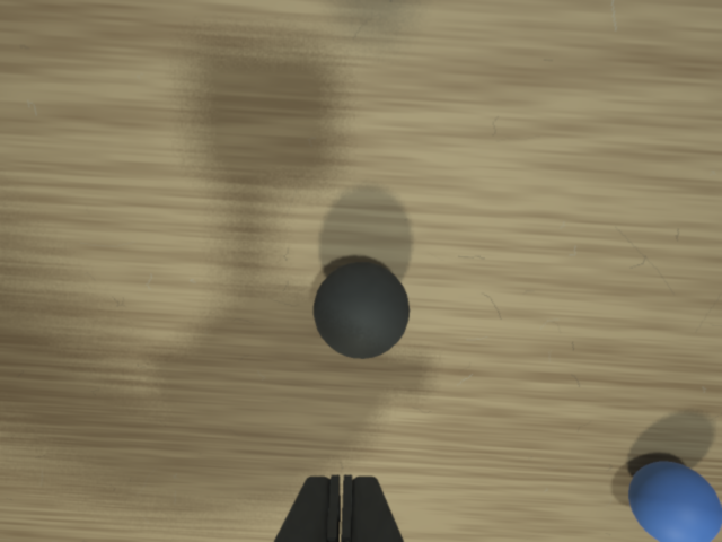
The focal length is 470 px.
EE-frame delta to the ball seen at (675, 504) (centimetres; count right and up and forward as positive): (15.4, -9.6, 7.1)
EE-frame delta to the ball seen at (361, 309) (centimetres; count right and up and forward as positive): (0.5, 1.2, 6.9)
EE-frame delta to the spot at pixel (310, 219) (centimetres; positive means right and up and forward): (-1.7, 3.4, 10.7)
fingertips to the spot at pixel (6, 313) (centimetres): 19.7
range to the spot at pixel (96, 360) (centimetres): 23.2
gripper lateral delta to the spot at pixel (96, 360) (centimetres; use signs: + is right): -12.6
